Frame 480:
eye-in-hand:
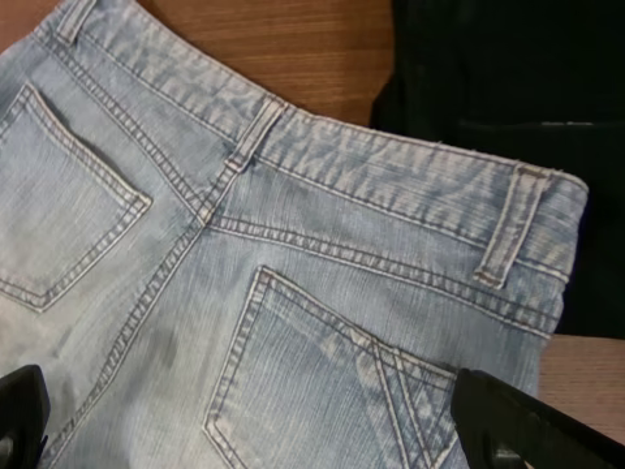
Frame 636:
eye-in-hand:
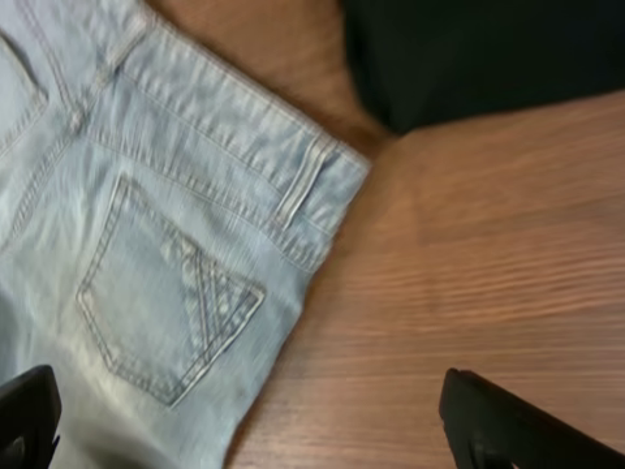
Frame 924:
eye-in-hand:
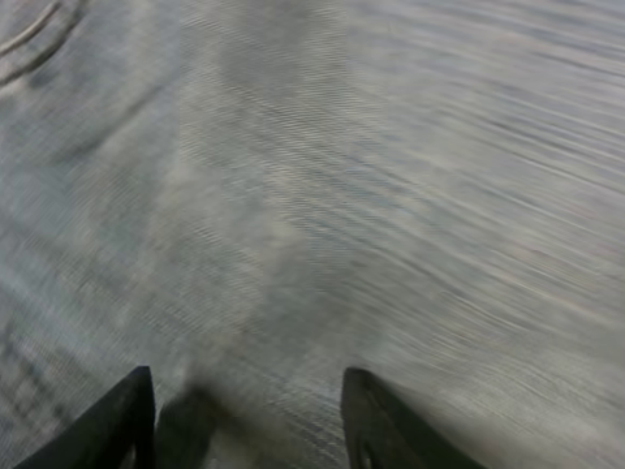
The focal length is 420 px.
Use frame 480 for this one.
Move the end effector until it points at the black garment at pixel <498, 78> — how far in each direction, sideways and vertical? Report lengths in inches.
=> Right by 4.9 inches / up by 2.1 inches.
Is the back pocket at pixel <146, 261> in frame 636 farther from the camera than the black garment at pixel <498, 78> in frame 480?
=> Yes.
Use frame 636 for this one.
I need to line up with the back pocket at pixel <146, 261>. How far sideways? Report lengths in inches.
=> Left by 3.2 inches.
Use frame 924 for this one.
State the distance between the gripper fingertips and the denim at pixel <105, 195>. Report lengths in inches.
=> 3.0 inches.
